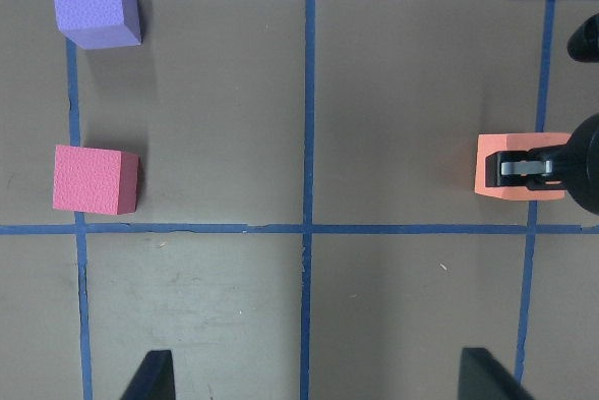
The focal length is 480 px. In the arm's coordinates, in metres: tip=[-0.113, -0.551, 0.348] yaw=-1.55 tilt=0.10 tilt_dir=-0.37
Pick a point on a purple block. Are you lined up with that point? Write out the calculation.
Purple block: pixel (96, 24)
Where the gripper would land: (288, 241)
Offset right in the picture ≈ -0.168 m
Offset up in the picture ≈ 0.202 m
Picture right, in the arm's axes = (cos(yaw), sin(yaw)) = (cos(-1.55), sin(-1.55)) = (0.021, -1.000)
Picture up, in the arm's axes = (-sin(yaw), cos(yaw)) = (1.000, 0.021)
Move = offset right * picture right + offset up * picture up = -0.168 * (0.021, -1.000) + 0.202 * (1.000, 0.021) = (0.198, 0.172) m
Goal = tip + move = (-0.113, -0.551) + (0.198, 0.172) = (0.085, -0.379) m
Length of the move = sqrt(0.198^2 + 0.172^2) = 0.262 m
Lined up (within 0.02 m)? 0.262 >= 0.02, so no
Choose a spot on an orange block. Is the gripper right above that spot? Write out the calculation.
Orange block: pixel (491, 143)
Where the gripper would land: (288, 241)
Offset right in the picture ≈ 0.199 m
Offset up in the picture ≈ 0.097 m
Picture right, in the arm's axes = (cos(yaw), sin(yaw)) = (cos(-1.55), sin(-1.55)) = (0.021, -1.000)
Picture up, in the arm's axes = (-sin(yaw), cos(yaw)) = (1.000, 0.021)
Move = offset right * picture right + offset up * picture up = 0.199 * (0.021, -1.000) + 0.097 * (1.000, 0.021) = (0.101, -0.197) m
Goal = tip + move = (-0.113, -0.551) + (0.101, -0.197) = (-0.012, -0.748) m
Length of the move = sqrt(0.101^2 + (-0.197)^2) = 0.221 m
Lined up (within 0.02 m)? 0.221 >= 0.02, so no
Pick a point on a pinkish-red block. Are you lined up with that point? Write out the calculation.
Pinkish-red block: pixel (96, 180)
Where the gripper would land: (288, 241)
Offset right in the picture ≈ -0.179 m
Offset up in the picture ≈ 0.067 m
Picture right, in the arm's axes = (cos(yaw), sin(yaw)) = (cos(-1.55), sin(-1.55)) = (0.021, -1.000)
Picture up, in the arm's axes = (-sin(yaw), cos(yaw)) = (1.000, 0.021)
Move = offset right * picture right + offset up * picture up = -0.179 * (0.021, -1.000) + 0.067 * (1.000, 0.021) = (0.063, 0.180) m
Goal = tip + move = (-0.113, -0.551) + (0.063, 0.180) = (-0.050, -0.371) m
Length of the move = sqrt(0.063^2 + 0.180^2) = 0.191 m
Lined up (within 0.02 m)? 0.191 >= 0.02, so no
